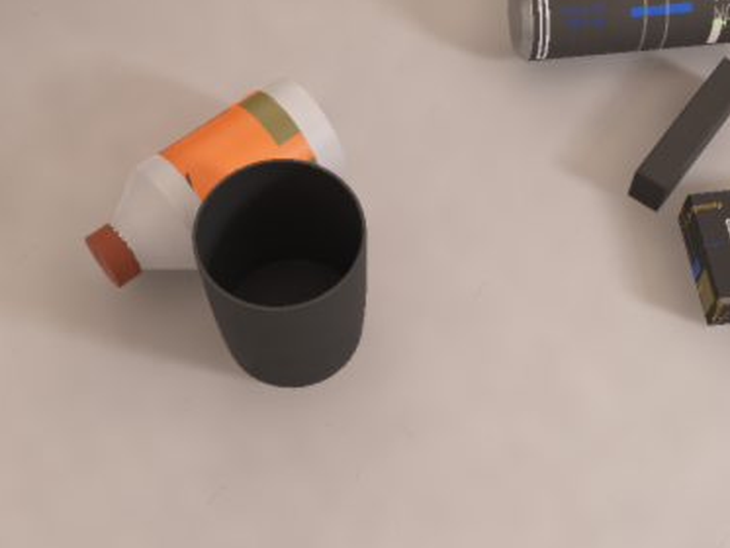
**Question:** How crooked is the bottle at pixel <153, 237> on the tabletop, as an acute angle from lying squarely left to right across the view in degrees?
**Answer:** 39

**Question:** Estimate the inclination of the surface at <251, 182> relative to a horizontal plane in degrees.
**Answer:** 90

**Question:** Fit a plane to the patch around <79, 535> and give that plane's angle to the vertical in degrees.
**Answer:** 90

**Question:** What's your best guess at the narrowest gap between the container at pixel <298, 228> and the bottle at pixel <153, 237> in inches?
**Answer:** 0.2

